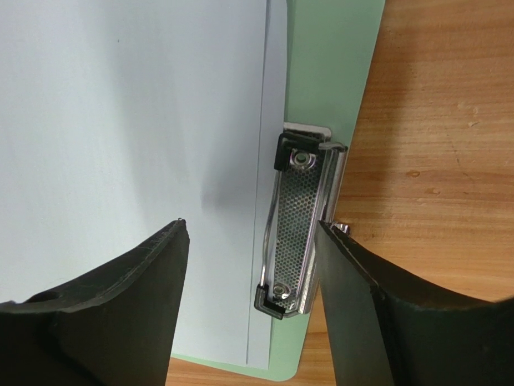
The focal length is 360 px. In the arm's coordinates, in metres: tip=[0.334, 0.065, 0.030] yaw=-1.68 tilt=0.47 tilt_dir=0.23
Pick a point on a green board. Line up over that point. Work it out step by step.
Green board: pixel (333, 16)
Spot straight below the gripper: (255, 211)
Error right in the image ≈ 0.028 m
Error up in the image ≈ 0.080 m
Image right, in the arm's axes = (cos(yaw), sin(yaw)) = (cos(-1.68), sin(-1.68)) = (-0.109, -0.994)
Image up, in the arm's axes = (-sin(yaw), cos(yaw)) = (0.994, -0.109)
Move = error right × image right + error up × image up = 0.028 × (-0.109, -0.994) + 0.080 × (0.994, -0.109) = (0.076, -0.037) m
Target = tip + move = (0.334, 0.065) + (0.076, -0.037) = (0.410, 0.028) m
Length of the move = √(0.076² + (-0.037)²) = 0.085 m
Lined up already (within 0.02 m)? 0.085 ≥ 0.02, so no
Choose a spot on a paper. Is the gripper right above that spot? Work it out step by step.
Paper: pixel (81, 91)
Spot straight below the gripper: (255, 211)
Error right in the image ≈ -0.073 m
Error up in the image ≈ 0.053 m
Image right, in the arm's axes = (cos(yaw), sin(yaw)) = (cos(-1.68), sin(-1.68)) = (-0.109, -0.994)
Image up, in the arm's axes = (-sin(yaw), cos(yaw)) = (0.994, -0.109)
Move = error right × image right + error up × image up = -0.073 × (-0.109, -0.994) + 0.053 × (0.994, -0.109) = (0.061, 0.067) m
Target = tip + move = (0.334, 0.065) + (0.061, 0.067) = (0.395, 0.132) m
Length of the move = √(0.061² + 0.067²) = 0.091 m
Lined up (within 0.02 m)? 0.091 ≥ 0.02, so no
